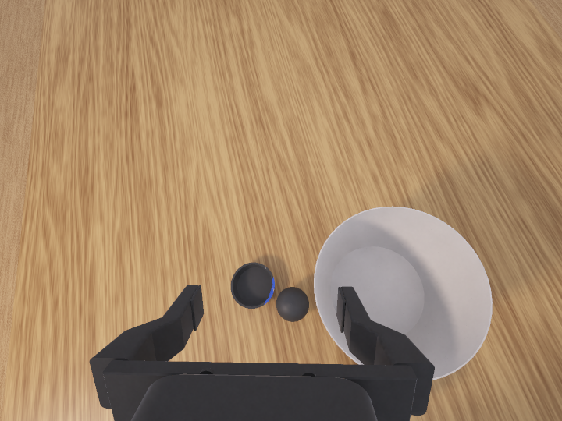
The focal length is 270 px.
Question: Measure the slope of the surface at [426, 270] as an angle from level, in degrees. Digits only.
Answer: 74

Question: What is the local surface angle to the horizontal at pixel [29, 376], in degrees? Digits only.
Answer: 0

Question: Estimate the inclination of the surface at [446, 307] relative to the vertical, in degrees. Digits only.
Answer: 12

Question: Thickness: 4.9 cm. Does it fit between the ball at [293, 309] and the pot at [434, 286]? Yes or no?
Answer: no

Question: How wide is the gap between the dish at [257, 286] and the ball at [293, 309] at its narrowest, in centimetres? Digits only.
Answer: 0.9

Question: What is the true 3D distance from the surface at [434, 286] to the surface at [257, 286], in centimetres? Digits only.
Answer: 22.7

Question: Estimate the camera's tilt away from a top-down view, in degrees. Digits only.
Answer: 20

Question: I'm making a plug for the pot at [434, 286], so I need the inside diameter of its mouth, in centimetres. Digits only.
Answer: 15.5

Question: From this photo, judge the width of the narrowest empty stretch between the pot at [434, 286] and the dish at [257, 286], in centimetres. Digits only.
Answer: 6.7

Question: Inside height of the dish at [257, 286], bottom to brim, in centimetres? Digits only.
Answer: 1.4

